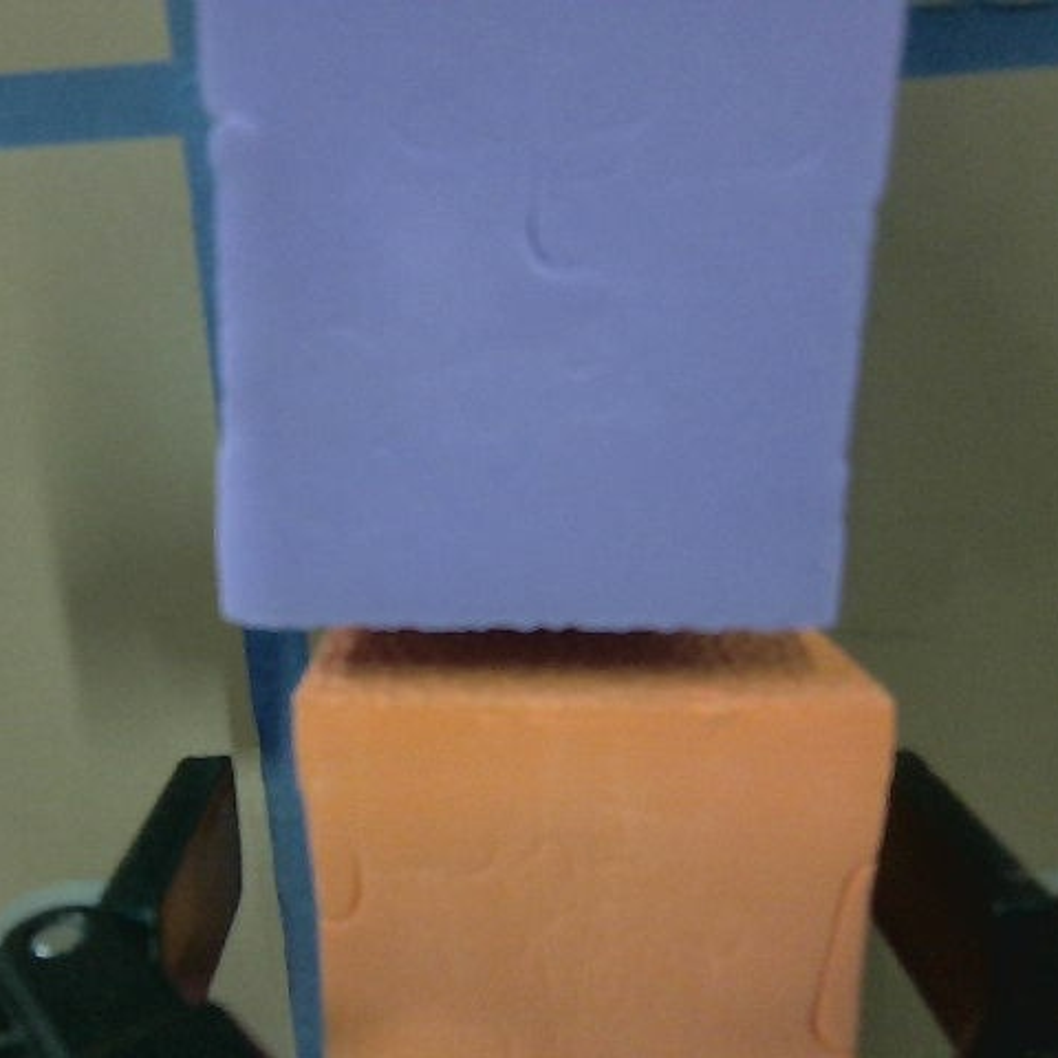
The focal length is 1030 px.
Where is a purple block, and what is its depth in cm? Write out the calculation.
Position in the image: (545, 243)
Edge pixels: (221, 315), (862, 315)
Span in the image = 862 - 221 = 641 px
Actual span ≈ 5.5 cm
Depth = focal length · actual span / span in the image = 1030 · 5.5 / 641 = 8.8 cm
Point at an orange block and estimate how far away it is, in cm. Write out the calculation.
Position in the image: (594, 847)
Edge pixels: (311, 844), (878, 844)
Span in the image = 878 - 311 = 567 px
Actual span ≈ 5.7 cm
Depth = focal length · actual span / span in the image = 1030 · 5.7 / 567 = 10.4 cm
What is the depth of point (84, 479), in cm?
15.8
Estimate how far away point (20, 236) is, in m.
0.150
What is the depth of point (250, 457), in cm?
9.2
